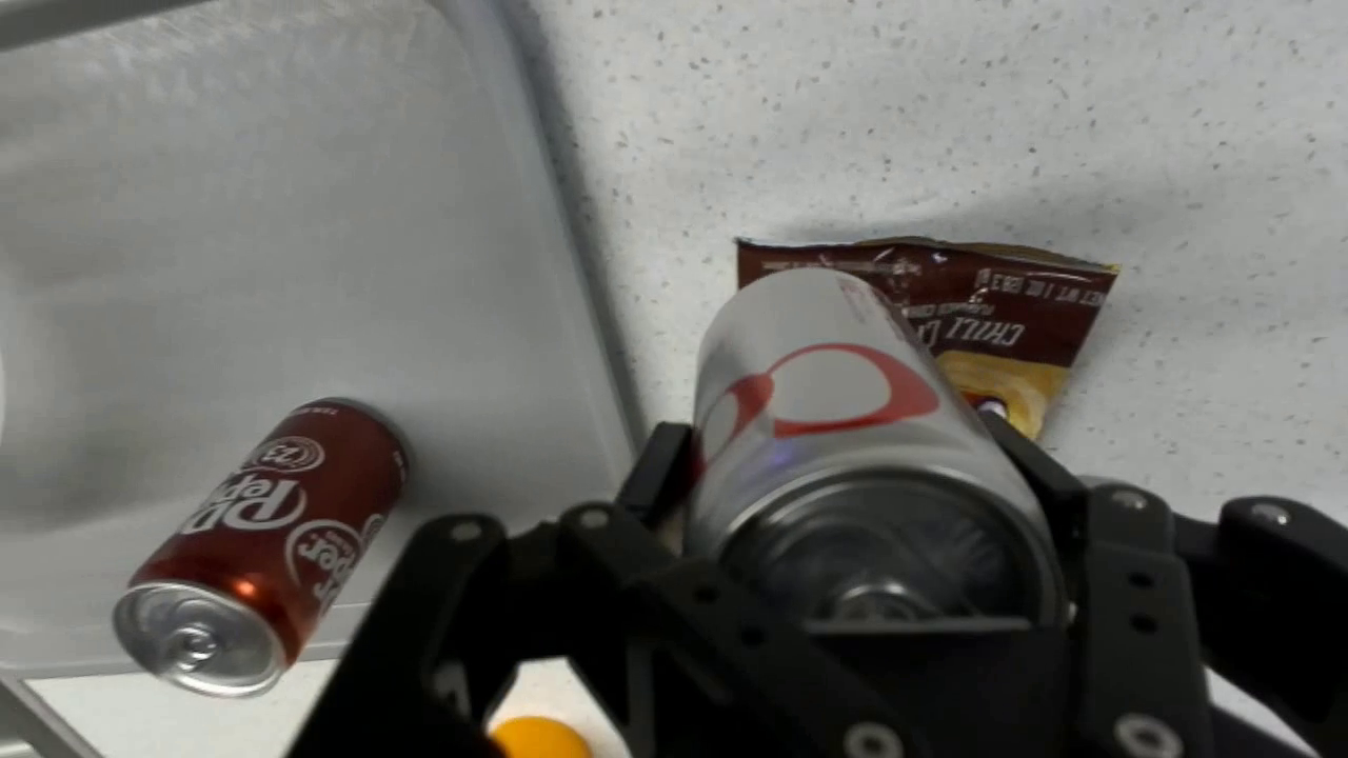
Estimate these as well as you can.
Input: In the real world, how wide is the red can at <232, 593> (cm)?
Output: approximately 5.6 cm
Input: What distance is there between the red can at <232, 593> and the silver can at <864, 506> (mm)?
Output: approximately 208 mm
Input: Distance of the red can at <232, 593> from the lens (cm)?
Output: approximately 23.6 cm
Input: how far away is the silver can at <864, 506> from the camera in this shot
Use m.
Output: approximately 0.120 m
